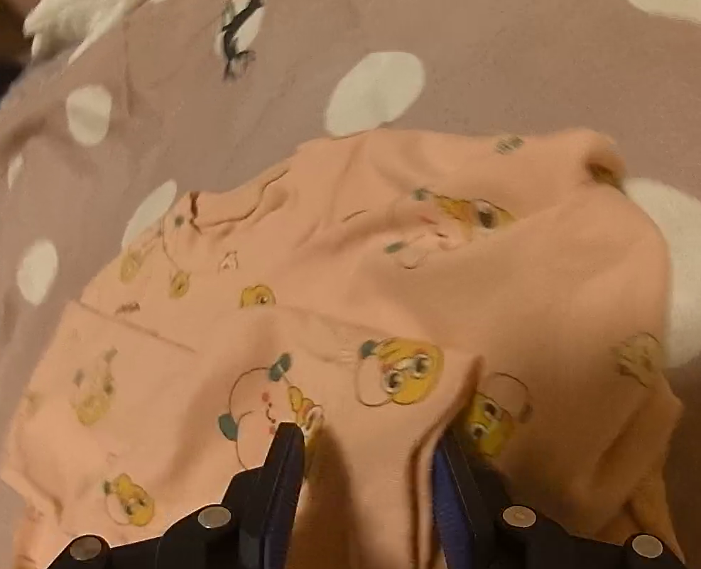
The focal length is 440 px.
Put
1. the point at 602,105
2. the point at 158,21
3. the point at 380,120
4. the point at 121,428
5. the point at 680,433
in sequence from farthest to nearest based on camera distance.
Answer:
the point at 158,21, the point at 380,120, the point at 121,428, the point at 602,105, the point at 680,433

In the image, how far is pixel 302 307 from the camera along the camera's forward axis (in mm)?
154

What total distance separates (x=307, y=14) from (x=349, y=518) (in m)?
0.302

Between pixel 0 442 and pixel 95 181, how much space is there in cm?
26.3

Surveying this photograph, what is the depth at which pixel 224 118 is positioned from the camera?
0.301m

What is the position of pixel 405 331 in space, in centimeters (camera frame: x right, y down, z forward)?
(1.6, 1.3, 12.5)

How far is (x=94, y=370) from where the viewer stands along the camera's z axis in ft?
0.718

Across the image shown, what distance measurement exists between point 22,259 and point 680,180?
53.9 centimetres

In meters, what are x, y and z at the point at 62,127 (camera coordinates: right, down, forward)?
(-0.301, -0.172, 0.367)

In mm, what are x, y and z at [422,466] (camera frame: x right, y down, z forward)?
(17, 43, 97)

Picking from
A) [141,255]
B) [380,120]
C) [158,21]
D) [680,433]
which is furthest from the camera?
[158,21]

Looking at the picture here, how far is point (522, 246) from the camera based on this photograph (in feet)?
0.385

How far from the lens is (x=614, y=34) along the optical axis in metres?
0.157

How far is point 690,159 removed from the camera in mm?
113

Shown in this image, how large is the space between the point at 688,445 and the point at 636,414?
0.058 ft

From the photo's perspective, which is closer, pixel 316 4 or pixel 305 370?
pixel 305 370

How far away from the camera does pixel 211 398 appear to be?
5.92 inches

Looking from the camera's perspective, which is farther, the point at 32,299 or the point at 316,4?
the point at 32,299

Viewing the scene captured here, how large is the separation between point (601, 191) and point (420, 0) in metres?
0.182

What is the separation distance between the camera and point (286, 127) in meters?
0.259

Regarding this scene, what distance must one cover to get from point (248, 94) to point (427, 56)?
0.141m

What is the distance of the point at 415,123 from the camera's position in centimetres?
19.8

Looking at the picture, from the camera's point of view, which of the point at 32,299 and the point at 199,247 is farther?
the point at 32,299
